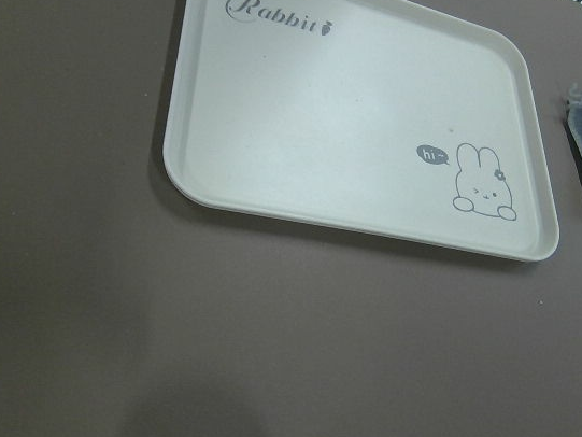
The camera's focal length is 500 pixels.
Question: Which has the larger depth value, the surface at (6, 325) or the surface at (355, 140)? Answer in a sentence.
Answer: When the surface at (6, 325) and the surface at (355, 140) are compared by camera distance, the farther is the surface at (355, 140).

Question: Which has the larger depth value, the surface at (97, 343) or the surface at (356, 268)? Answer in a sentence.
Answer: When the surface at (97, 343) and the surface at (356, 268) are compared by camera distance, the farther is the surface at (356, 268).

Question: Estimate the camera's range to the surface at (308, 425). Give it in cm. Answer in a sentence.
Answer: The scene depth at the surface at (308, 425) is 28.4 centimetres.

